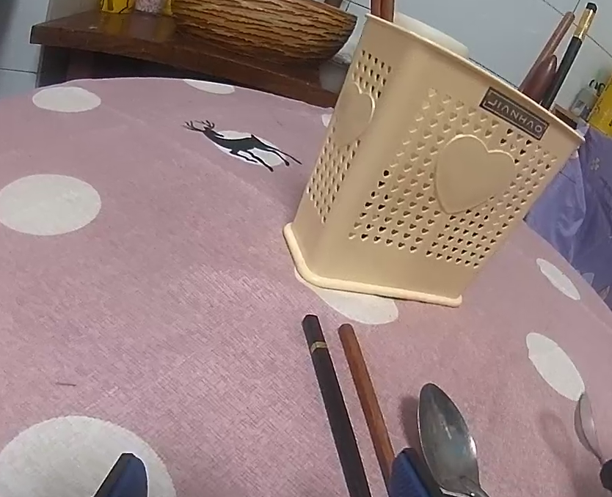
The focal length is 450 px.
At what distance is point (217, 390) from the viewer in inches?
7.09

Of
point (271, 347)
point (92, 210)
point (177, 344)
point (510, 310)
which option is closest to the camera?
point (177, 344)

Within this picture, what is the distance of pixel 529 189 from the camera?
0.848 feet

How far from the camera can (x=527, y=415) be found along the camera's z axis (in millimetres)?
250

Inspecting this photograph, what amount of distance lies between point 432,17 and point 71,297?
1.226 metres

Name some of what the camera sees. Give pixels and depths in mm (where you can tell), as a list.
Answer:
- clear spoon (588, 421)
- black chopstick (342, 436): 182 mm
- woven basket (261, 15): 719 mm

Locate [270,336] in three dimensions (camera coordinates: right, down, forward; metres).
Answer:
(-0.018, 0.043, 0.219)

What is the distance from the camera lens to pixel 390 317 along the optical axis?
10.67 inches

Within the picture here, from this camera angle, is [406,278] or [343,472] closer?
[343,472]

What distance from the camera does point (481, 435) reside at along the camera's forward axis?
218mm

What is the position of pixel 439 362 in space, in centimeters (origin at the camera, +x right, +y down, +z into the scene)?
(8.1, 6.6, 25.5)

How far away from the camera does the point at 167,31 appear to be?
80.3cm

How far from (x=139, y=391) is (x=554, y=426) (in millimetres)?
258

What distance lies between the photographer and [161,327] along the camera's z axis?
19.7 cm

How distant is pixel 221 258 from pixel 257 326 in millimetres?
53

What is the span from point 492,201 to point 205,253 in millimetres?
174

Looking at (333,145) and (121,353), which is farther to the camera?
(333,145)

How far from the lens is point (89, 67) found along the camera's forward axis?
72.9 centimetres
